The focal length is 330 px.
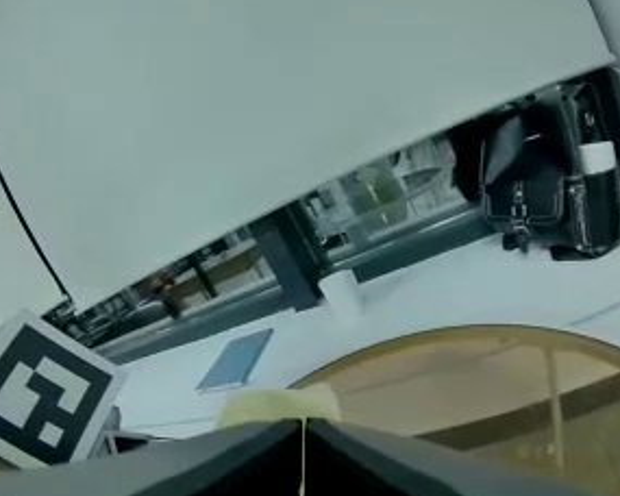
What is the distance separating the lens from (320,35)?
61.0 cm

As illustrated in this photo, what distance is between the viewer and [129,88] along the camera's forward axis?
0.732 m

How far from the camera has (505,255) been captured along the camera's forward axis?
0.653 m

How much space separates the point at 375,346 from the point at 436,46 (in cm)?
57.2

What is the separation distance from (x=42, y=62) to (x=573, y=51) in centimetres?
136.2

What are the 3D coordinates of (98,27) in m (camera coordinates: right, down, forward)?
(-0.551, -0.588, 0.691)

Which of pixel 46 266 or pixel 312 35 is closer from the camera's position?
pixel 312 35

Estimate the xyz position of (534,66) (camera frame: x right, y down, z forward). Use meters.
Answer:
(0.441, -0.363, 0.536)

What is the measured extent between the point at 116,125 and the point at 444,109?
79.7cm

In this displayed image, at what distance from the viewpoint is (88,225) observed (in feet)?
2.983

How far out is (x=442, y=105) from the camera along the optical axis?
604mm

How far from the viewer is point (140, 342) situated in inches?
47.59

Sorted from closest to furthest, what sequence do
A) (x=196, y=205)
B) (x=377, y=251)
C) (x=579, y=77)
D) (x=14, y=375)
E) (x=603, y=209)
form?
(x=14, y=375), (x=603, y=209), (x=579, y=77), (x=196, y=205), (x=377, y=251)

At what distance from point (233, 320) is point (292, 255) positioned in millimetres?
348

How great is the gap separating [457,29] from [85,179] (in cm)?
101.7

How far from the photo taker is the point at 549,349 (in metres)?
0.328

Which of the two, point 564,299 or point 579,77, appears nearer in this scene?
point 564,299

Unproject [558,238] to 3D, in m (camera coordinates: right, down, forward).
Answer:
(0.451, -0.022, 0.519)

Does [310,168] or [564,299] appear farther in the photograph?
[310,168]

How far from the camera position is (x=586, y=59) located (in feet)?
1.649

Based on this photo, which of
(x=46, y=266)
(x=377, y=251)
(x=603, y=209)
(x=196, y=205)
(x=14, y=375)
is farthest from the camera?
(x=46, y=266)

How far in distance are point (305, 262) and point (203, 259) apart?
1317 mm

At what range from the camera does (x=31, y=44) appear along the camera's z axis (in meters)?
0.748
